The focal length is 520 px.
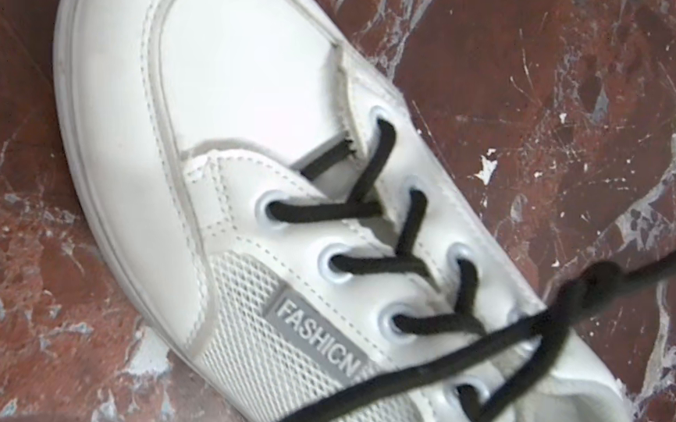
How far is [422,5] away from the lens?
0.232 meters

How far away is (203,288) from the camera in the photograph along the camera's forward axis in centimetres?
13.1

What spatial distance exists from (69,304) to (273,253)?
69mm

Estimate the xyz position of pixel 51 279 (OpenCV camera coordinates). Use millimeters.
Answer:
(-86, 20, 143)

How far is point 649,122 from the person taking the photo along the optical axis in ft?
1.033

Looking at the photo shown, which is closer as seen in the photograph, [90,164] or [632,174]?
[90,164]

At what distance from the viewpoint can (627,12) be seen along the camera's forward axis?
0.307 meters

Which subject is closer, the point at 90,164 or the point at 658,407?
the point at 90,164

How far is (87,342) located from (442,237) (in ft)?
0.346

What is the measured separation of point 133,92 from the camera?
0.393 ft

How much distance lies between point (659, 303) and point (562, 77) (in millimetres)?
118

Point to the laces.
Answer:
(386, 264)

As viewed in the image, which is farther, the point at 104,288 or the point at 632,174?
the point at 632,174

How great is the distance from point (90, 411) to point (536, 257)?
0.199 meters

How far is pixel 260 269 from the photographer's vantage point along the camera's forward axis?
0.424ft

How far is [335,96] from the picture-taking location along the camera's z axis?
0.142 m

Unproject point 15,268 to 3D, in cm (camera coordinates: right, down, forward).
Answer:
(-9.4, 1.6, 13.7)

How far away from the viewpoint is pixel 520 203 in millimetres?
262
